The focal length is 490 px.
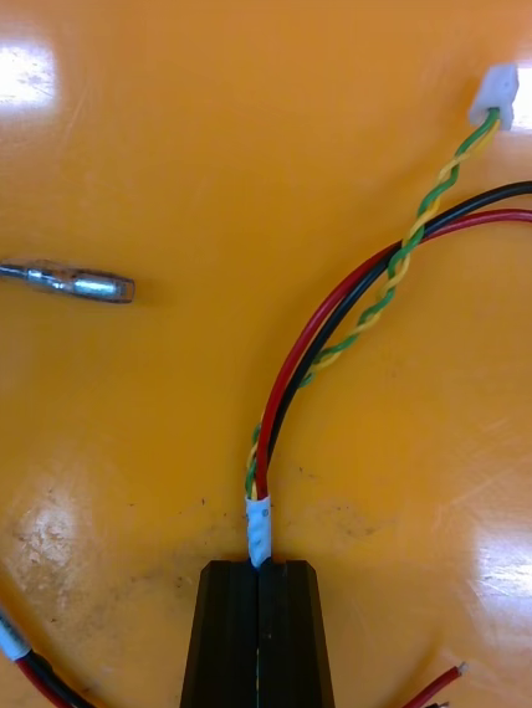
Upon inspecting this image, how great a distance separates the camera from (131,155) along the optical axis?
0.079 metres

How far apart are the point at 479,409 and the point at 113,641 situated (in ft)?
0.298

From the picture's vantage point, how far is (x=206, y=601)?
0.091 meters

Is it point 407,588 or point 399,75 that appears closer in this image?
point 399,75

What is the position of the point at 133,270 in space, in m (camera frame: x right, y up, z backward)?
(-0.023, 0.015, -0.084)

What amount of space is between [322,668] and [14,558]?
0.066 meters

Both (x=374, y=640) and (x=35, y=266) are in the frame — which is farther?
(x=374, y=640)

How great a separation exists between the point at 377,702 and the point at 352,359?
3.18 inches

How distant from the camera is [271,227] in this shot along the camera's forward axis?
8.2cm

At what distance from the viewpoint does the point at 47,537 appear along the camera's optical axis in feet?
0.328

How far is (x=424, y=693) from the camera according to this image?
0.358 ft

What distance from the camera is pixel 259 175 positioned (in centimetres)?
7.9

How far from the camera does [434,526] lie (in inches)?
3.84

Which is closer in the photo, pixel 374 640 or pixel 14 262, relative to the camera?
pixel 14 262

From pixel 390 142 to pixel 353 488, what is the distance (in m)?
0.063

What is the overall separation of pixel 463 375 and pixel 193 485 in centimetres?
5.4

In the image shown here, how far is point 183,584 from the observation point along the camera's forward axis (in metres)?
0.103

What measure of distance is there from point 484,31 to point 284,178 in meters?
0.037

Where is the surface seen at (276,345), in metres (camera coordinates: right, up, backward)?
(0.002, 0.001, -0.087)

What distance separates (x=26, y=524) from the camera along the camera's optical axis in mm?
99

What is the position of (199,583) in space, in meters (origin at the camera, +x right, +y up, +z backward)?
(-0.013, -0.045, -0.097)
